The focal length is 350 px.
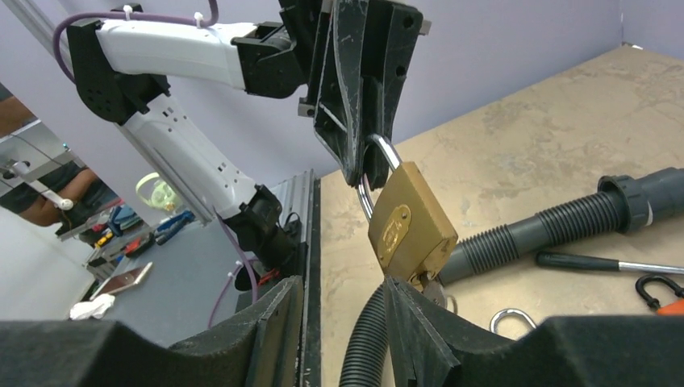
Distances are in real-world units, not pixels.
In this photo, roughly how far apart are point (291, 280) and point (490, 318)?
0.354 metres

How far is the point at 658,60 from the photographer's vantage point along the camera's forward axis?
62.5 cm

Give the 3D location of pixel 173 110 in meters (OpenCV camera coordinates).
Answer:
(-0.244, -0.122, 0.485)

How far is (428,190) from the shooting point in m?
0.177

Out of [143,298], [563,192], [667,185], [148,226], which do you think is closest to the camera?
[667,185]

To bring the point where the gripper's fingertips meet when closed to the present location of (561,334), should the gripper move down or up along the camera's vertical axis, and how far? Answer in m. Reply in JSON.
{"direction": "up", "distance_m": 0.023}

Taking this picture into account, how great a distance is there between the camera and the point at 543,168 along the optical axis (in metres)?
0.548

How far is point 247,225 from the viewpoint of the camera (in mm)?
552

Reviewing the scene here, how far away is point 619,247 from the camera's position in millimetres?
400

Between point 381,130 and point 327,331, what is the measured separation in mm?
357

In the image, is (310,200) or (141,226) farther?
(141,226)

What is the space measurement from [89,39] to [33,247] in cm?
283.1

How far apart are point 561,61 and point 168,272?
3.284 ft

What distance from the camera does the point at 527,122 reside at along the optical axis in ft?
2.150

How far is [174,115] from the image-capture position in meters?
0.485

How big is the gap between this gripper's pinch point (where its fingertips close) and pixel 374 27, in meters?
0.176

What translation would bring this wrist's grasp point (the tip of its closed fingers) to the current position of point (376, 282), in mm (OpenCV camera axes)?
(44, 91, 377)

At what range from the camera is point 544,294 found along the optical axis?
397mm

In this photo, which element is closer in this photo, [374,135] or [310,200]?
[374,135]

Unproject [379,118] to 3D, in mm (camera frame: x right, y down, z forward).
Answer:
(21, -52, 232)

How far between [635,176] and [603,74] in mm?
313

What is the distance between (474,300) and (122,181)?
1.008m

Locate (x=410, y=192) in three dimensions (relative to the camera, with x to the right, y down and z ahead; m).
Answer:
(0.032, -0.003, 0.179)

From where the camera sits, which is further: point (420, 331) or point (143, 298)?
point (143, 298)

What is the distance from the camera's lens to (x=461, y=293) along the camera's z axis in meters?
0.445

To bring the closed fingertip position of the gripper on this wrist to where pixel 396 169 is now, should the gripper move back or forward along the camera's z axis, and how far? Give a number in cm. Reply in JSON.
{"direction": "forward", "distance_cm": 4.4}

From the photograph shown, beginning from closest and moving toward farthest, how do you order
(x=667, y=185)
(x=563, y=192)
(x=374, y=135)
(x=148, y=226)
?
1. (x=374, y=135)
2. (x=667, y=185)
3. (x=563, y=192)
4. (x=148, y=226)
